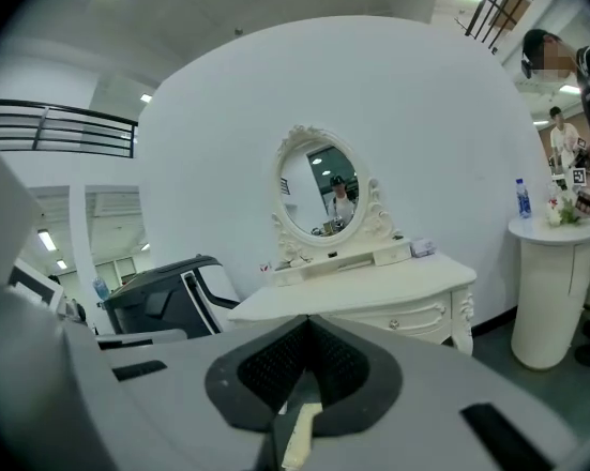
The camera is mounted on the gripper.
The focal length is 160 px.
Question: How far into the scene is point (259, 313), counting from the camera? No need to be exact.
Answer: 628 millimetres

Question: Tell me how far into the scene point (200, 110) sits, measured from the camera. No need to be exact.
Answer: 1098 millimetres

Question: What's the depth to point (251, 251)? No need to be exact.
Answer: 1046 millimetres

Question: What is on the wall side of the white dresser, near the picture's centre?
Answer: An ornate white-framed mirror

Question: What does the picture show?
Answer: A wide-angle view over a gripper of a white vanity table with an ornate mirror against a white wall, with people and a small round table at the right.

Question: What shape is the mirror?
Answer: Oval

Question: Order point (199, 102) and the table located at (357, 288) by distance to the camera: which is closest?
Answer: The table located at (357, 288)

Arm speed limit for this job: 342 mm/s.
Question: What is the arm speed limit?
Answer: 342 mm/s

